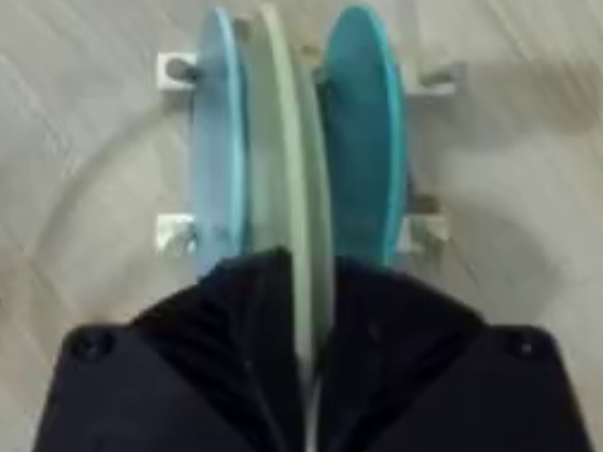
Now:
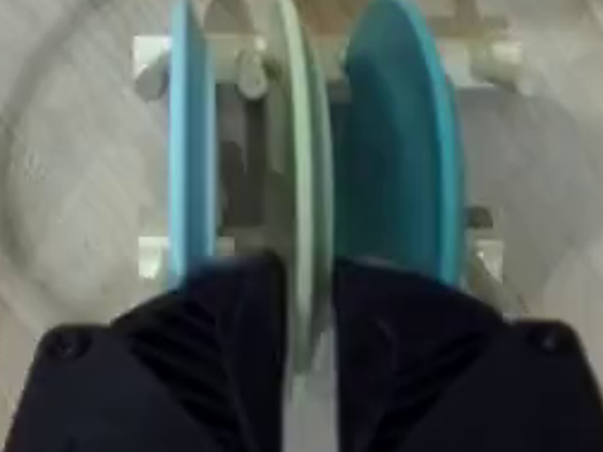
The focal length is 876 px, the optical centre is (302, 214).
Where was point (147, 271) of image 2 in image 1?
[161, 244]
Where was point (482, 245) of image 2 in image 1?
[430, 221]
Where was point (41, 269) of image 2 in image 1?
[78, 252]
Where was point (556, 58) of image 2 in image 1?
[486, 74]
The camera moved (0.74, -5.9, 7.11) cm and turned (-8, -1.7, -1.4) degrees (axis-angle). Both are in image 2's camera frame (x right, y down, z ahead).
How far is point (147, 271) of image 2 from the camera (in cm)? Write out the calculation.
In image 1: (161, 244)
Lens distortion: small
Corrected for the turn = (161, 244) rotated by (8, 1.7, 1.4) degrees = (188, 118)
Shift in y = 118 - 271 = -153 px
Pixels from centre = 118 - 214 = -96 px
Depth = (focal length × move down - pixels from centre × move ahead) / shift = (876 × (-5.9) - (-96) × 7.11) / (-153) = (-5168.4 - (-682.56)) / (-153) = -4485.84 / (-153) = 29.3 cm
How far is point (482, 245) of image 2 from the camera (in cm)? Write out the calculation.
In image 1: (430, 221)
Lens distortion: small
Corrected for the turn = (430, 221) rotated by (8, 1.7, 1.4) degrees = (459, 101)
Shift in y = 101 - 245 = -144 px
Pixels from centre = 101 - 214 = -113 px
Depth = (focal length × move down - pixels from centre × move ahead) / shift = (876 × (-5.9) - (-113) × 7.11) / (-144) = (-5168.4 - (-803.43)) / (-144) = -4364.97 / (-144) = 30.3 cm
